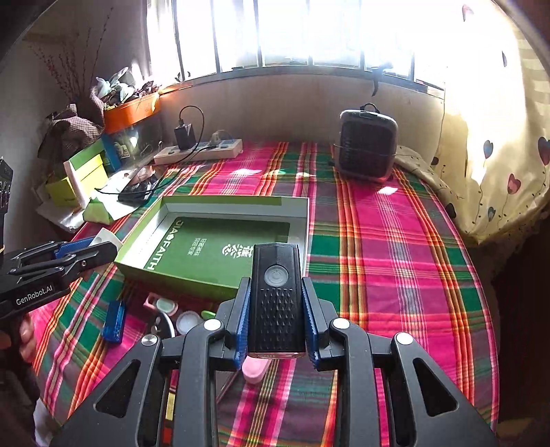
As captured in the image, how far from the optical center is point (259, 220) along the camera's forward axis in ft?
0.992

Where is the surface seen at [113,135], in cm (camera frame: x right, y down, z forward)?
(-53.4, -31.6, 50.1)

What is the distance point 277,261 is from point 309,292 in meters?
0.027

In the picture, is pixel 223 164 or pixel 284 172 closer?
pixel 284 172

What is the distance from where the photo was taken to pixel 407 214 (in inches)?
11.85

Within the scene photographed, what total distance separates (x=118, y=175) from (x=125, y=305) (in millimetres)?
330

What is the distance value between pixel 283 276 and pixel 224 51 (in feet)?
2.200

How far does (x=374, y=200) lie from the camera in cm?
33.2

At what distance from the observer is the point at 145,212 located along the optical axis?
34.9cm

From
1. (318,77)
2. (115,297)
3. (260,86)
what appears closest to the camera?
(115,297)

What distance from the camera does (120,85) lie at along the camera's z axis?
1.425 ft

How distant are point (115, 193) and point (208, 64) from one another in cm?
48.5

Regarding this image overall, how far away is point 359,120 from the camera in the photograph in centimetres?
31.1

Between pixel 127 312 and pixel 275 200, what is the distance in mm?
248

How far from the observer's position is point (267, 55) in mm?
441

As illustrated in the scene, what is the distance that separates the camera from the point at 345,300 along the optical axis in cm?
20.5

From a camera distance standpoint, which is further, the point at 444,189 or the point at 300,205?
the point at 444,189

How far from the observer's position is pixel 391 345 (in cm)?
6.3

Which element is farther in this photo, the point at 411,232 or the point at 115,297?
the point at 411,232

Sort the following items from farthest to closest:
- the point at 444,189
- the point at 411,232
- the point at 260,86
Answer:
1. the point at 260,86
2. the point at 444,189
3. the point at 411,232

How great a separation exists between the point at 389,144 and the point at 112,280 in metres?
0.497

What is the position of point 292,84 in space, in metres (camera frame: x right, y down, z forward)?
(0.051, -0.390, 0.467)

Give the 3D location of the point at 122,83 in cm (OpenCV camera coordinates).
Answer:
(-52.4, -51.3, 45.4)
